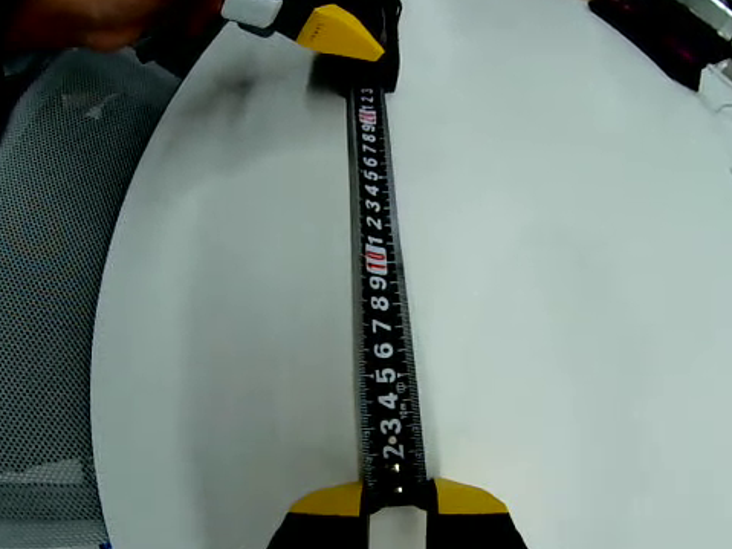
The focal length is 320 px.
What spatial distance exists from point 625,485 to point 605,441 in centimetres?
3.0

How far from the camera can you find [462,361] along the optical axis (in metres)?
0.13

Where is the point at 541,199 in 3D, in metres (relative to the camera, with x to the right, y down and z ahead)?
(0.093, -0.043, 0.153)

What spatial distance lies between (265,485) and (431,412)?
0.273 ft

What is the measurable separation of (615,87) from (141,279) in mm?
402

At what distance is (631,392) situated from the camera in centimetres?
11.0

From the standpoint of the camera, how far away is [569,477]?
3.99 inches

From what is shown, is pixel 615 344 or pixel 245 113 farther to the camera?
pixel 245 113

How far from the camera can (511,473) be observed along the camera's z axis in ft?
0.35

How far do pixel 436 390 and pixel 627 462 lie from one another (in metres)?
0.11

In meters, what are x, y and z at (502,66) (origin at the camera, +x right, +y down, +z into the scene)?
(0.101, -0.172, 0.204)

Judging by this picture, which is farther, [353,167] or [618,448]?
[353,167]

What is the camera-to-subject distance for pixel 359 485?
0.288 ft

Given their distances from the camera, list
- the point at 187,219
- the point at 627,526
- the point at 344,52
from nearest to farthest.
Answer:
the point at 627,526, the point at 344,52, the point at 187,219

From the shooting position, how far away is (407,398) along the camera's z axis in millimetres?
111

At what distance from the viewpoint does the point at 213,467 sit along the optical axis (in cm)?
12.4

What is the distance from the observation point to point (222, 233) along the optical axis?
0.17 metres
